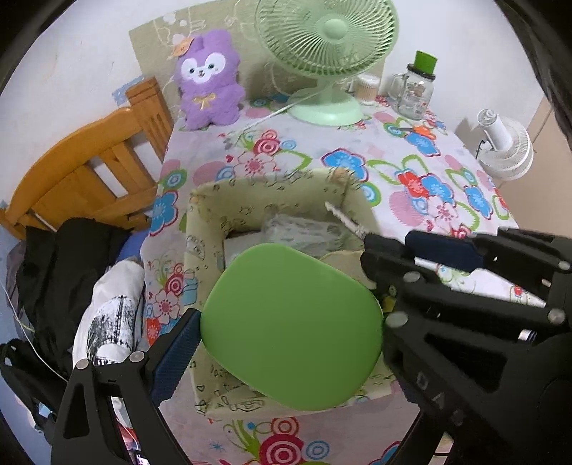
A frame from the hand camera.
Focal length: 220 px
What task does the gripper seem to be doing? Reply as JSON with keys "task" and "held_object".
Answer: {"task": "moving a held object over an open fabric bin, either placing it in or taking it out", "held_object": "flat green rounded object"}
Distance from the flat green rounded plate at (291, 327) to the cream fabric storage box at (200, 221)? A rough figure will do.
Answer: 5 inches
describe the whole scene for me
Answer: A black gripper holds a flat green rounded object over a cream printed fabric bin on a table with a colorful floral cloth. Behind the bin are a purple plush toy, a pale green fan and a clear jar with a green lid, with a small white fan off to the right. A wooden chair with dark and white fabric items on it is to the left.
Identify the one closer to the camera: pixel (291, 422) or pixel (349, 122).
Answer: Pixel (291, 422)
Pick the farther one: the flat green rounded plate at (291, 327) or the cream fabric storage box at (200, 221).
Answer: The cream fabric storage box
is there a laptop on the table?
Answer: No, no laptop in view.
